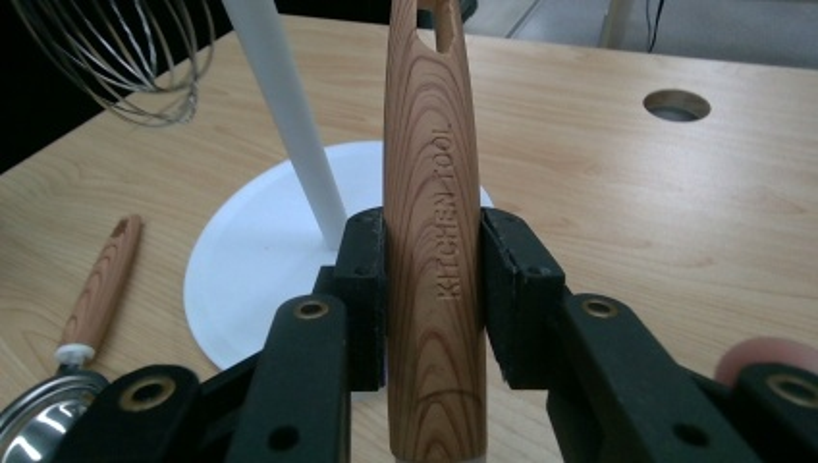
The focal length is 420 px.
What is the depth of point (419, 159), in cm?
9.3
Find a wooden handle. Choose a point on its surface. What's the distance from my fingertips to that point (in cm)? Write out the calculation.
Where the fingertips would meet: at (441, 255), depth ≈ 11.2 cm
Wooden handle: at (435, 382), depth ≈ 8.6 cm
Ahead = object depth − fingertip depth = 8.6 − 11.2 = -2.6 cm
Right of the fingertips ≈ -0.3 cm
Down from the fingertips ≈ 2.4 cm
Straight-line distance = √(ahead² + right² + down²) = √((-2.6)² + (-0.3)² + 2.4²) = 3.6 cm
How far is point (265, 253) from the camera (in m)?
0.282
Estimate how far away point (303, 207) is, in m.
0.307
